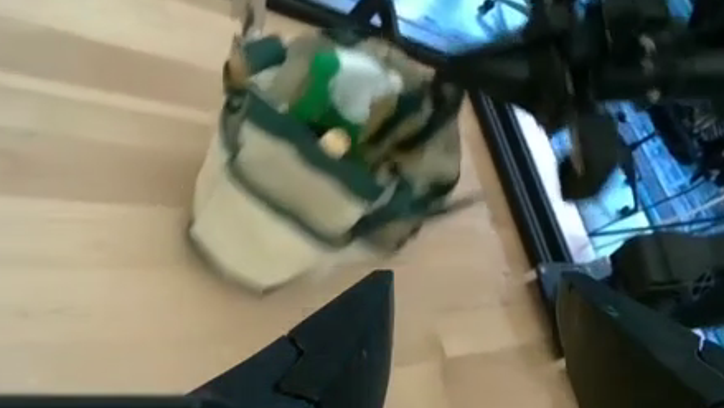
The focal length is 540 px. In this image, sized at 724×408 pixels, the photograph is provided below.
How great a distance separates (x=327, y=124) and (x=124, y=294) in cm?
16.9

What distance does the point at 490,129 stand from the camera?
0.719m

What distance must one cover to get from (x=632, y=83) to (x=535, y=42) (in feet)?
0.223

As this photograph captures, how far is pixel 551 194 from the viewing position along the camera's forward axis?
74.8 cm

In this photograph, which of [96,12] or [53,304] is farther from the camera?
[96,12]

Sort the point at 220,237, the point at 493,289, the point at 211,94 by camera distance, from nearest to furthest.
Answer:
the point at 220,237 < the point at 211,94 < the point at 493,289

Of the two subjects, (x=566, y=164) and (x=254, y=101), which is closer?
(x=254, y=101)

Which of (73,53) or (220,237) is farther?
(73,53)

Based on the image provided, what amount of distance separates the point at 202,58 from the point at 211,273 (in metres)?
0.202

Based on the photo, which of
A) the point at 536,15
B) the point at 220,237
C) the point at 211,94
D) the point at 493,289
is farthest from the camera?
the point at 493,289

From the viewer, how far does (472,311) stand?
1.795ft

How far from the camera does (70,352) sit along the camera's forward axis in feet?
1.076

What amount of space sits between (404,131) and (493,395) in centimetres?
28.9

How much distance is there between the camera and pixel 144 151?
16.35 inches

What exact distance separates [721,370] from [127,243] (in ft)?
1.225

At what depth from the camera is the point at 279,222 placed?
351 mm

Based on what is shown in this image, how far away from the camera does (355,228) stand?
359mm

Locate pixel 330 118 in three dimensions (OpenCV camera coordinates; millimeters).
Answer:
(-20, -57, 362)

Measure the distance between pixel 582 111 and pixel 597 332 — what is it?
0.848ft

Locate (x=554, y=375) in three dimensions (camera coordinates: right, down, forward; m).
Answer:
(0.217, 0.193, 0.579)

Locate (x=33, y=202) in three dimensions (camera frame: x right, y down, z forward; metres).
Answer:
(-0.202, -0.001, 0.355)

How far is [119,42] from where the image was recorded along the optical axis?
0.448m

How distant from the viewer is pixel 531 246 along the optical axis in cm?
65.5
